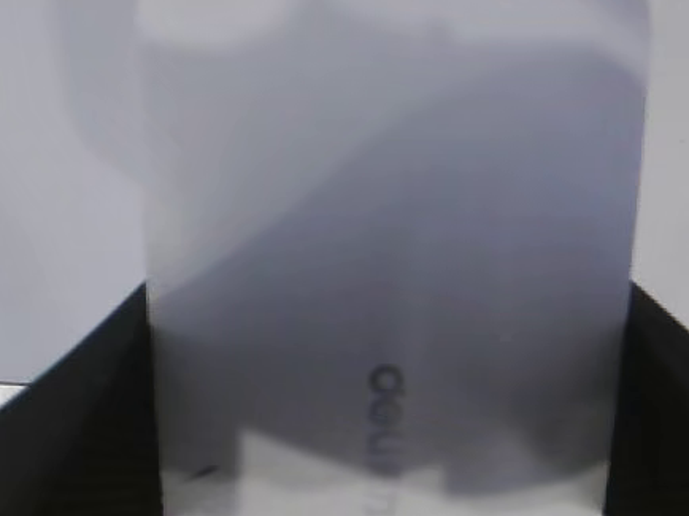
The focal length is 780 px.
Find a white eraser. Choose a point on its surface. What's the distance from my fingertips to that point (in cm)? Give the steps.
Where the fingertips would meet: pixel (383, 320), depth ≈ 12.1 cm
White eraser: pixel (388, 170), depth ≈ 10.6 cm
Ahead = object depth - fingertip depth = 10.6 - 12.1 = -1.5 cm
Right of the fingertips ≈ 0.1 cm
Down from the fingertips ≈ -2.4 cm
Distance = sqrt(ahead^2 + right^2 + down^2) = sqrt((-1.5)^2 + 0.1^2 + (-2.4)^2) = 2.8 cm
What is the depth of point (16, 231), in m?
0.248
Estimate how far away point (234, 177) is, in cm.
10.6
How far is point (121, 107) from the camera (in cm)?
24.5
